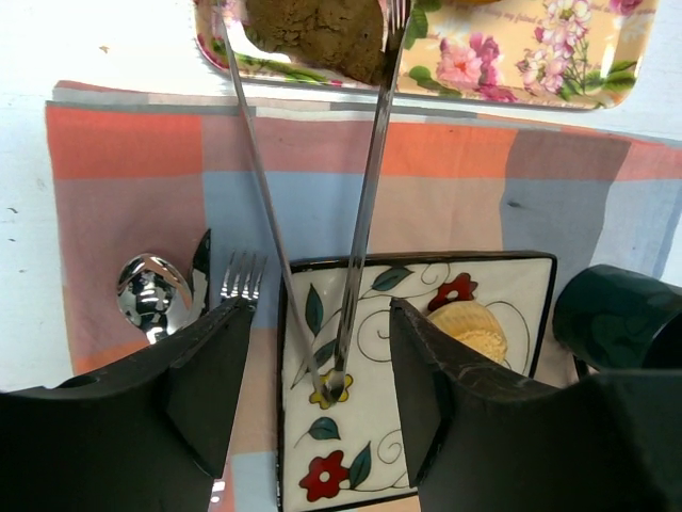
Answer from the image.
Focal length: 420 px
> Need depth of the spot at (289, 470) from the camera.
About 31.2 centimetres.
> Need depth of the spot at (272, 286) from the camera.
About 26.9 centimetres.
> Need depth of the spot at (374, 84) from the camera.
About 23.9 centimetres.
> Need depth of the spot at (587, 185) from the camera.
About 32.1 centimetres.
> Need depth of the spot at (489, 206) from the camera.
About 30.1 centimetres.
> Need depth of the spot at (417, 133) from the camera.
About 26.7 centimetres.
